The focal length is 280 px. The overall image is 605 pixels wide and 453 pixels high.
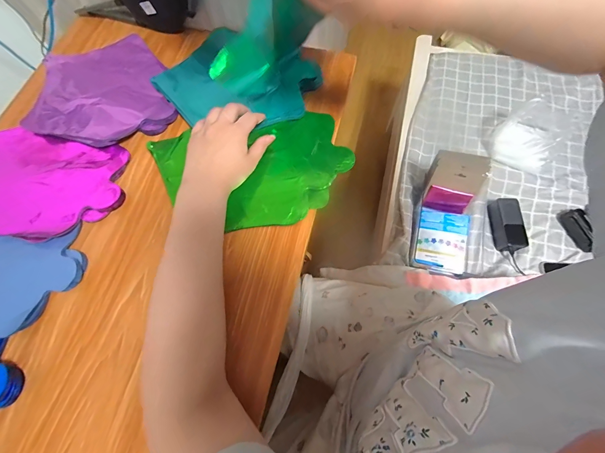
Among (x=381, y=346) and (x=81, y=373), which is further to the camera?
(x=381, y=346)

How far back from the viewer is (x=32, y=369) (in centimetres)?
34.1

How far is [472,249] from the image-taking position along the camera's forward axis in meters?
0.725

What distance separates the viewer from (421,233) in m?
0.698

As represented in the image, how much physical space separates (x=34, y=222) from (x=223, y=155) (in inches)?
11.55

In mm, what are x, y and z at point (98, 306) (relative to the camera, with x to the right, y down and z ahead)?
(-268, 105, 367)

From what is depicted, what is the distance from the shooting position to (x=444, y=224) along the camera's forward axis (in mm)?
700

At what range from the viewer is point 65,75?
49.4cm

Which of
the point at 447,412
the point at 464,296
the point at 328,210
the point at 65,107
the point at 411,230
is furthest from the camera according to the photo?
the point at 328,210

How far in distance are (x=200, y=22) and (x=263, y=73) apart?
0.610 feet

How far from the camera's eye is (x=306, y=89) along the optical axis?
0.474 meters

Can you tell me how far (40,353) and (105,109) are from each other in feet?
1.211

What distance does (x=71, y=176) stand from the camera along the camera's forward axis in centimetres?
42.2

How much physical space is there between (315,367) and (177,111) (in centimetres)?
52.8

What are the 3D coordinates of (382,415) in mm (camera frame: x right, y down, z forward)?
(89, 211, 312)

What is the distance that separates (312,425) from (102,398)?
37.3 cm

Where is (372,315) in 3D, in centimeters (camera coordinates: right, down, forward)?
(13.1, 16.7, 52.4)

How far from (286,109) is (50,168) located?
37.5 centimetres

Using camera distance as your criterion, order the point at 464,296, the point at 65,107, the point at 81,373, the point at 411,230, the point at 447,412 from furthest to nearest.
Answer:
the point at 411,230 > the point at 464,296 > the point at 65,107 > the point at 81,373 > the point at 447,412

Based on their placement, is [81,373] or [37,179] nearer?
[81,373]

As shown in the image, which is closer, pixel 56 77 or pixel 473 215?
pixel 56 77

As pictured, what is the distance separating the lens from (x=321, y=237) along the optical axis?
1346mm

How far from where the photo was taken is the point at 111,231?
401 millimetres
